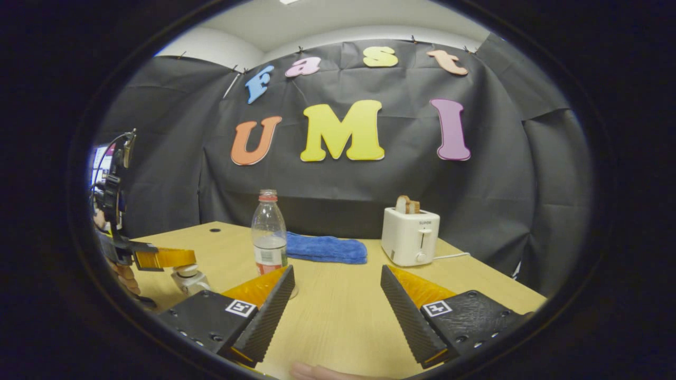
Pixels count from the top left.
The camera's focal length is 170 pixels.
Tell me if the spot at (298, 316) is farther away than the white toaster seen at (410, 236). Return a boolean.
False

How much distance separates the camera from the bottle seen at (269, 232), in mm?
Close to 248 millimeters.

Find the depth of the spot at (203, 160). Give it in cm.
Its depth is about 90.8 centimeters.

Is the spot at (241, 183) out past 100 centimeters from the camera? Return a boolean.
False

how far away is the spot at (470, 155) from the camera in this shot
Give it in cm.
48.3 centimeters, roughly.

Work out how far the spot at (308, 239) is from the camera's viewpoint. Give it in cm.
58.3 centimeters, roughly.

